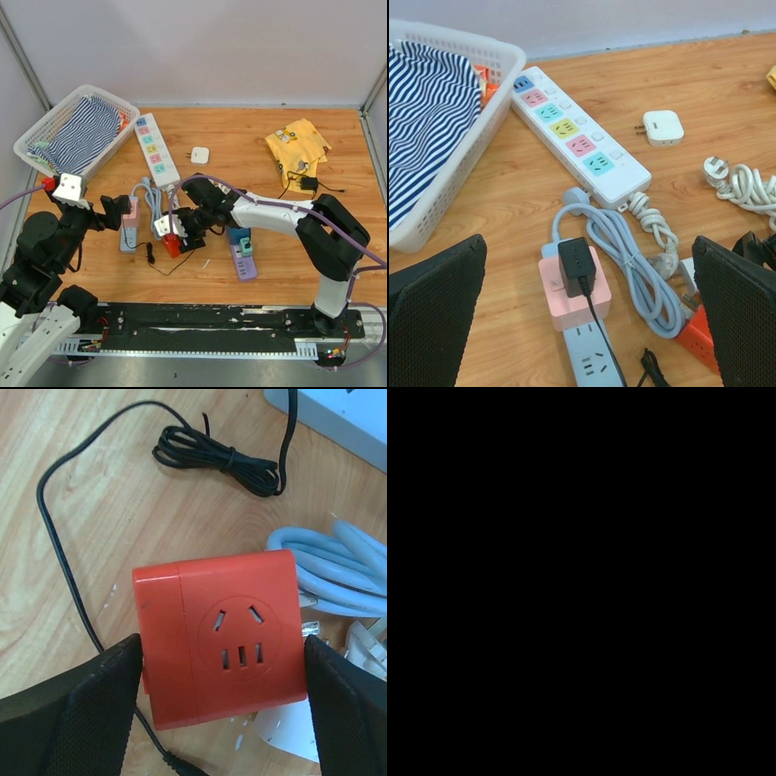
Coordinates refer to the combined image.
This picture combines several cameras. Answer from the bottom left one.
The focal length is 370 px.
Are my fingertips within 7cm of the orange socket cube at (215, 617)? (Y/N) Y
